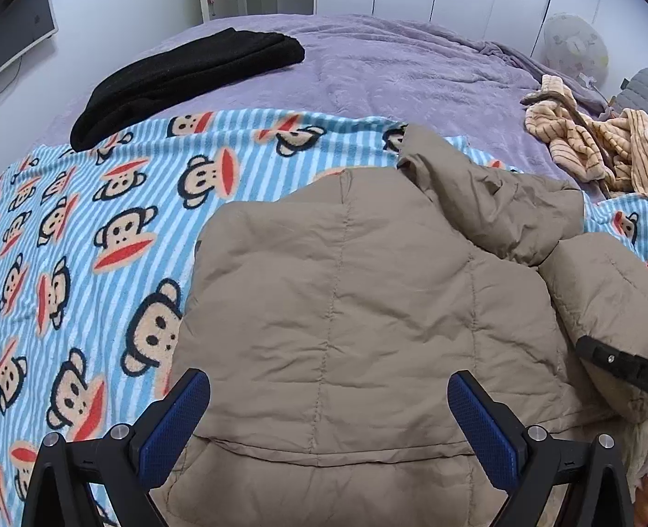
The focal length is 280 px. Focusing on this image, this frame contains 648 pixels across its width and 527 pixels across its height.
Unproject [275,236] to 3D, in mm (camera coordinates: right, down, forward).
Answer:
(-33, -18, 190)

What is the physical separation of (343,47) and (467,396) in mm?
733

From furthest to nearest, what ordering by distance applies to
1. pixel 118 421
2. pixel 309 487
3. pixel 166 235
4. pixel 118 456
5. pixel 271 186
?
pixel 271 186 → pixel 166 235 → pixel 118 421 → pixel 309 487 → pixel 118 456

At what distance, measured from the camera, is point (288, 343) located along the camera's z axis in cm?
15.8

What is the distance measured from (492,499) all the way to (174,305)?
274 mm

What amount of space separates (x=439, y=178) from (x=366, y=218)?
0.292ft

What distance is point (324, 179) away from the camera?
0.240 metres

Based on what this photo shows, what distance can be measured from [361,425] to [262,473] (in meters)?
0.064

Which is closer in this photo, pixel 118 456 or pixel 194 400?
pixel 118 456

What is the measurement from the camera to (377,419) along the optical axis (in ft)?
0.454

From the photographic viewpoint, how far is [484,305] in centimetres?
18.1

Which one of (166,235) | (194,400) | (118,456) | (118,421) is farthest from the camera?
(166,235)

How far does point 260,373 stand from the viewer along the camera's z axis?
149mm

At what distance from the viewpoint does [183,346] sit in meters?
0.158

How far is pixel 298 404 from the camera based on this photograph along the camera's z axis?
0.467 feet

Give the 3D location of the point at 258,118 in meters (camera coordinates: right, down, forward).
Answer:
(-0.082, -0.185, 0.321)

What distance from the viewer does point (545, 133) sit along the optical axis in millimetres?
397

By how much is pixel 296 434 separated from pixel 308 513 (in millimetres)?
51

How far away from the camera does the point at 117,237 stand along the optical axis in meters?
0.228

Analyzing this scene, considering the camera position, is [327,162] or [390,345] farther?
[327,162]

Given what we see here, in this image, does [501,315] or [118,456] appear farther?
[501,315]

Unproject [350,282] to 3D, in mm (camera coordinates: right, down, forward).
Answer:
(17, 12, 179)

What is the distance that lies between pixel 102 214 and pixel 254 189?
181 mm
